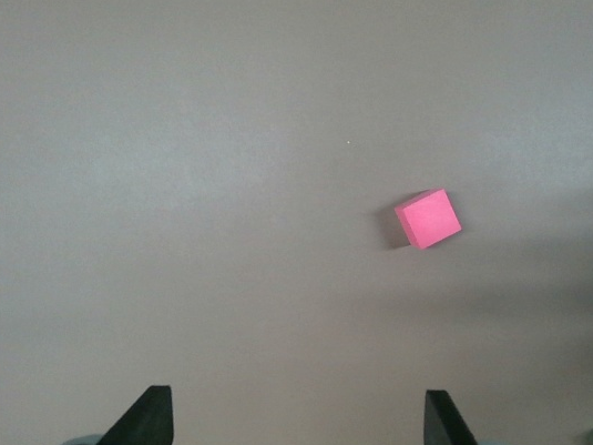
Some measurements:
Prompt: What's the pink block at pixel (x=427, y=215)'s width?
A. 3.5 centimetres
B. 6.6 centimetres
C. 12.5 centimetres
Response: B. 6.6 centimetres

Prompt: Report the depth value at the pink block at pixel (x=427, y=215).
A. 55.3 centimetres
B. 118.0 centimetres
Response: A. 55.3 centimetres

